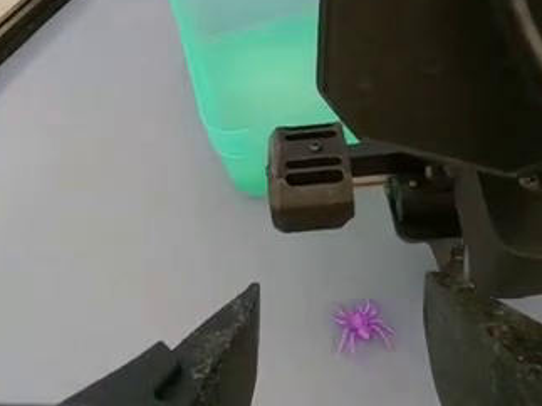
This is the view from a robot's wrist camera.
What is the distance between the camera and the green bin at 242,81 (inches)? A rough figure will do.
16 inches

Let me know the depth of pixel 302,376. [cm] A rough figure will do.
27 centimetres

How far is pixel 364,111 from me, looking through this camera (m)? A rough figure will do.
0.12 metres

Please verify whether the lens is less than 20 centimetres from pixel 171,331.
No

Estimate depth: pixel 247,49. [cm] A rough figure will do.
42 centimetres

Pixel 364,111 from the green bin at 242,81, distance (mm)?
293 millimetres

